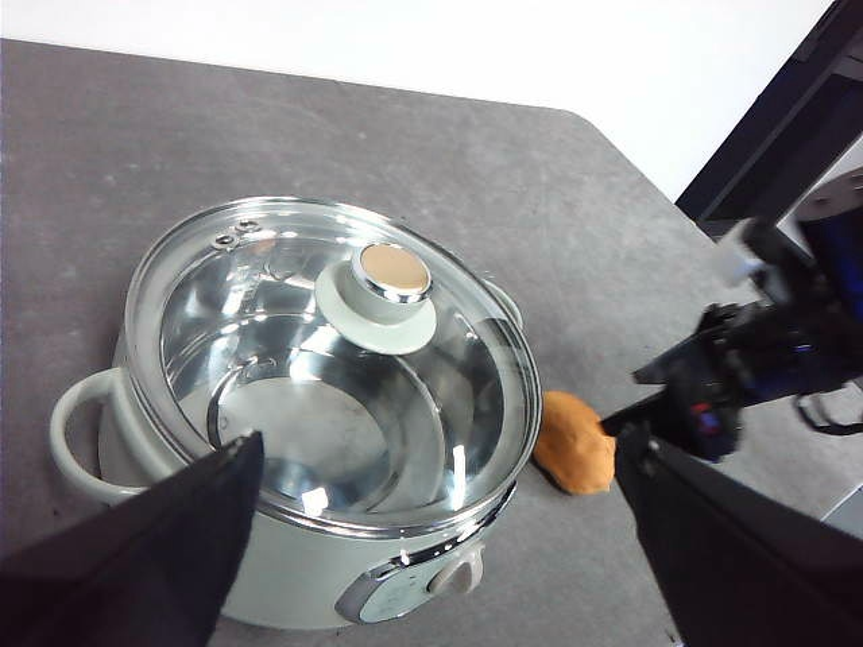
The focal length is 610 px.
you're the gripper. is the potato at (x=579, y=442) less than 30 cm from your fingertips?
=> no
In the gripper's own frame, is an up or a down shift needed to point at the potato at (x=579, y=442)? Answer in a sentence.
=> In the end effector's frame, the vertical direction toward the potato at (x=579, y=442) is down.
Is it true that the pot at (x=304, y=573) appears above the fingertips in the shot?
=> No.
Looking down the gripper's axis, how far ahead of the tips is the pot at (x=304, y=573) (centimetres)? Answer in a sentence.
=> In the pointing direction, the distance still to close between the jaws and the pot at (x=304, y=573) is 12 cm.
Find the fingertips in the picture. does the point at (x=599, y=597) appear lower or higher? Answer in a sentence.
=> The point at (x=599, y=597) is lower in the picture.
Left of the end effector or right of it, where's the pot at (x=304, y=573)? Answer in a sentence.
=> From the hand's current position, the pot at (x=304, y=573) is to the left.
